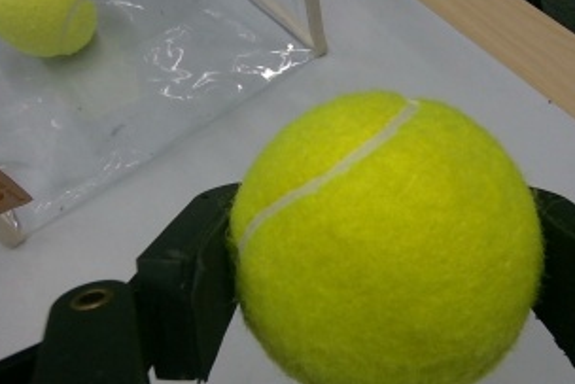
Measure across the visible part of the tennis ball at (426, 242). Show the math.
Physical size ≈ 5.7 cm
Edges: (237, 268), (537, 228)
Size in pixels = √((537 - 237)² + (268 - 228)²) = 303 px
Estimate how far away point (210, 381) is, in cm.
21.7
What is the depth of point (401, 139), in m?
0.07
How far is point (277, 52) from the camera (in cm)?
32.1
